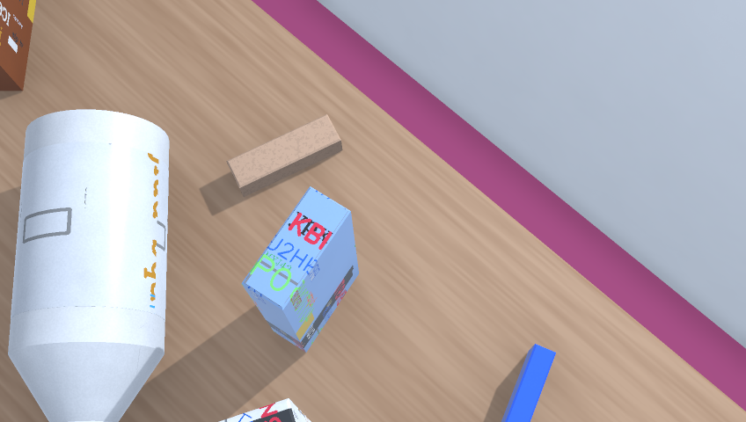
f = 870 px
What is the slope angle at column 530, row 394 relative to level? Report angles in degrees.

0

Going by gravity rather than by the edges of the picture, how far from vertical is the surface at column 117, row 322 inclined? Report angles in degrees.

52

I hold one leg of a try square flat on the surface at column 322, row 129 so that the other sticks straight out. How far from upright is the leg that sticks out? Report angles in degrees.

0

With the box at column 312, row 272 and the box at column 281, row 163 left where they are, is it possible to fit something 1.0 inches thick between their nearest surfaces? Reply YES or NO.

YES

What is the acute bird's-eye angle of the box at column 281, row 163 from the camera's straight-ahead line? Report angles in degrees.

66

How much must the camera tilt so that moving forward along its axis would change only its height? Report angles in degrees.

18

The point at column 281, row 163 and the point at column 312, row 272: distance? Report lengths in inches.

4.1

